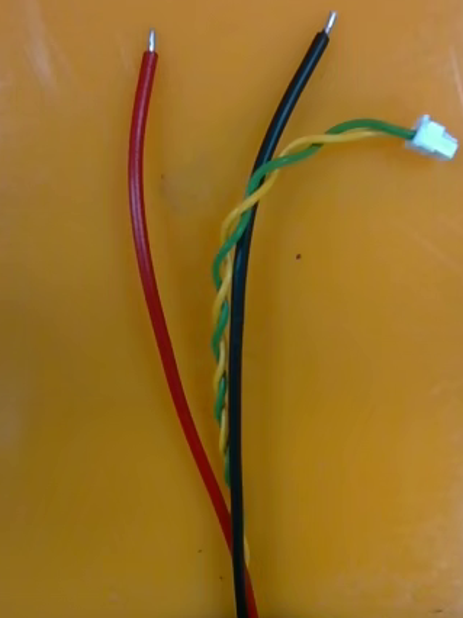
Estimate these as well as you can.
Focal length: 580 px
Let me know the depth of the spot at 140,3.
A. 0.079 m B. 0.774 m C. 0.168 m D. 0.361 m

A.

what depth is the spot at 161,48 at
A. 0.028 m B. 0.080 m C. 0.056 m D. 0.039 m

B.

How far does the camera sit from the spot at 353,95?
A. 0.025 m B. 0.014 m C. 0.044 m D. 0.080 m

D.

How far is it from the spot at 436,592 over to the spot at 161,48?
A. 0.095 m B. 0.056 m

A.

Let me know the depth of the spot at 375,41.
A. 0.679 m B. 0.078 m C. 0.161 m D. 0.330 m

B.

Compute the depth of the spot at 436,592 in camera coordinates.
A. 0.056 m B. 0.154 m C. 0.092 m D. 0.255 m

C.

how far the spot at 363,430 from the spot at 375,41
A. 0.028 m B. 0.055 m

B.

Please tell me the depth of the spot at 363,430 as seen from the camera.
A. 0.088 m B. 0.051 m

A.

